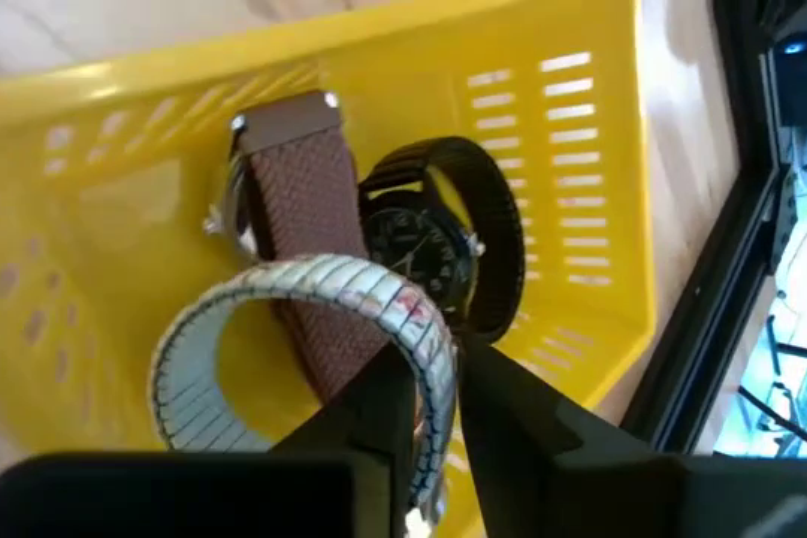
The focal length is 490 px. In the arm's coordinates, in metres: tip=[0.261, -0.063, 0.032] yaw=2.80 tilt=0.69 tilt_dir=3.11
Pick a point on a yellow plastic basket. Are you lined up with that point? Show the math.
Yellow plastic basket: at (69, 166)
Where the gripper would land if it went straight down: (333, 314)
Gap right in the image: about -0.062 m
Gap up in the image: about 0.041 m
Image right, in the arm's axes = (cos(yaw), sin(yaw)) = (cos(2.80), sin(2.80)) = (-0.942, 0.335)
Image up, in the arm's axes = (-sin(yaw), cos(yaw)) = (-0.335, -0.942)
Move = gap right * image right + gap up * image up = -0.062 * (-0.942, 0.335) + 0.041 * (-0.335, -0.942) = (0.045, -0.059) m
Target = tip + move = (0.261, -0.063) + (0.045, -0.059) = (0.306, -0.122) m
Distance to move = sqrt(0.045^2 + (-0.059)^2) = 0.074 m
Lined up (within 0.02 m)? 0.074 >= 0.02, so no
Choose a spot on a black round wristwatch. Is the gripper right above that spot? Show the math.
Black round wristwatch: at (458, 260)
Where the gripper would land if it went straight down: (333, 314)
Gap right in the image: about 0.021 m
Gap up in the image: about 0.018 m
Image right, in the arm's axes = (cos(yaw), sin(yaw)) = (cos(2.80), sin(2.80)) = (-0.942, 0.335)
Image up, in the arm's axes = (-sin(yaw), cos(yaw)) = (-0.335, -0.942)
Move = gap right * image right + gap up * image up = 0.021 * (-0.942, 0.335) + 0.018 * (-0.335, -0.942) = (-0.026, -0.010) m
Target = tip + move = (0.261, -0.063) + (-0.026, -0.010) = (0.235, -0.073) m
Distance to move = sqrt((-0.026)^2 + (-0.010)^2) = 0.028 m
Lined up (within 0.02 m)? 0.028 >= 0.02, so no
